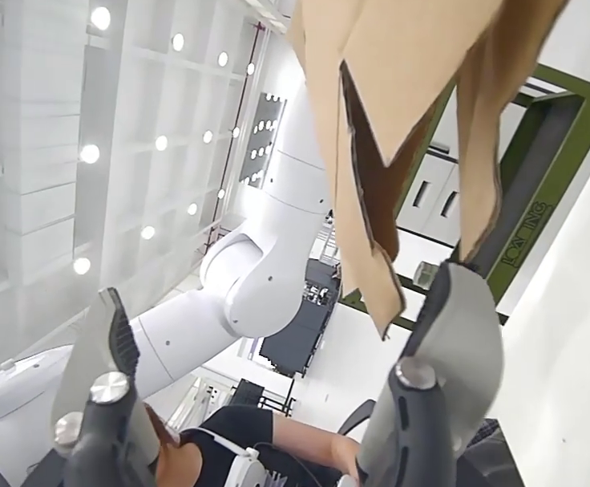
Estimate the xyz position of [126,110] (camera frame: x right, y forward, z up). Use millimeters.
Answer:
(-2169, 4896, 1675)

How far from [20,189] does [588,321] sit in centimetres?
468.3

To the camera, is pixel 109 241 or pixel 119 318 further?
pixel 109 241

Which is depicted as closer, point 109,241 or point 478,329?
point 478,329

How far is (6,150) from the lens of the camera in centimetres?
375.2

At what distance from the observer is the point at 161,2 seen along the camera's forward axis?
4938mm

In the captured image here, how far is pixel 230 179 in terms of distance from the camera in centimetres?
712.8

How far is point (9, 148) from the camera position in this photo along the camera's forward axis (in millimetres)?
3741

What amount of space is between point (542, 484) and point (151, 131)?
5.78 metres

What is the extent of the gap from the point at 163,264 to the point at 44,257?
2.15 meters

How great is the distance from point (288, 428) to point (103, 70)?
4.82 metres

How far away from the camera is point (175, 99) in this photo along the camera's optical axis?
5.61 metres

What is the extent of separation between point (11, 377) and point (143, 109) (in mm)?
5427

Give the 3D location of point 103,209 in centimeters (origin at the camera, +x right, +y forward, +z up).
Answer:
(-249.1, 485.3, 42.8)

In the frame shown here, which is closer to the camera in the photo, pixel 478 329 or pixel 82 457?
pixel 82 457

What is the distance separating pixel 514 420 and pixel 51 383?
1.698 ft

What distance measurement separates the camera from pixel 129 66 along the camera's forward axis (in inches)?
187.28

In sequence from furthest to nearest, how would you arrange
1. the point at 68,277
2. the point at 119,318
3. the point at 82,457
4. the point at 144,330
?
1. the point at 68,277
2. the point at 144,330
3. the point at 119,318
4. the point at 82,457

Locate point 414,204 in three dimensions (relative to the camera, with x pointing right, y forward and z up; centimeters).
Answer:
(57.1, 193.3, 18.4)

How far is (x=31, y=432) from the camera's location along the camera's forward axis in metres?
0.35

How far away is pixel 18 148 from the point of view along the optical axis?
12.210ft

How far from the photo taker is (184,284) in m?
6.61

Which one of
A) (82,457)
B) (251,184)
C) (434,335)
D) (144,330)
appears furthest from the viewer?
(251,184)
